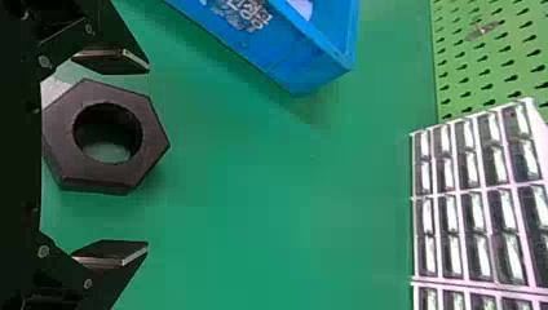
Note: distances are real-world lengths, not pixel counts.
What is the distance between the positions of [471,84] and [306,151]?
610 mm

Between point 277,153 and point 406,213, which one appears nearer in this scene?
point 277,153

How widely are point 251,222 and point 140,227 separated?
12.8cm

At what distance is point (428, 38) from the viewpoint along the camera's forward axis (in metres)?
0.899

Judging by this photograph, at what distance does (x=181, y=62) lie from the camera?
1.102 ft

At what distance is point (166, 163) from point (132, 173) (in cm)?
7.4

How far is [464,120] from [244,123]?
1.556 ft

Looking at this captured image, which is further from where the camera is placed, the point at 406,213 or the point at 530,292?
the point at 406,213

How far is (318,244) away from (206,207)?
184 millimetres

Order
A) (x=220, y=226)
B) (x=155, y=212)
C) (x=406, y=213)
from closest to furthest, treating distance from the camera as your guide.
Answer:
(x=155, y=212)
(x=220, y=226)
(x=406, y=213)

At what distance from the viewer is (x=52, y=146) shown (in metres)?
0.195

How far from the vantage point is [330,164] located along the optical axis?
0.464 meters

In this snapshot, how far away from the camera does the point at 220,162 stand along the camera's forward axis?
0.338 m

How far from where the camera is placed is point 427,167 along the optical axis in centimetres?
59.1

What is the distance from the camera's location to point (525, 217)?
0.432m

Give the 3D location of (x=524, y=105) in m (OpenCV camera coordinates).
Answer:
(0.445, -0.094, 0.494)

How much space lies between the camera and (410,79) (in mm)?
736

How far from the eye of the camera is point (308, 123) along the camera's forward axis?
454 millimetres

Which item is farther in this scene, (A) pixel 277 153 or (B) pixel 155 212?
(A) pixel 277 153

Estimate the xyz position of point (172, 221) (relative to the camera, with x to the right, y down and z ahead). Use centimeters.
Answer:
(-10.6, 6.6, 28.8)

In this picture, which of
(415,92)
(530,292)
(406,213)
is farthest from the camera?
(415,92)

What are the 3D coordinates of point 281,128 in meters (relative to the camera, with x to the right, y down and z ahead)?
(0.009, -0.043, 0.413)

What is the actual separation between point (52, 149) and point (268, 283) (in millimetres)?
263
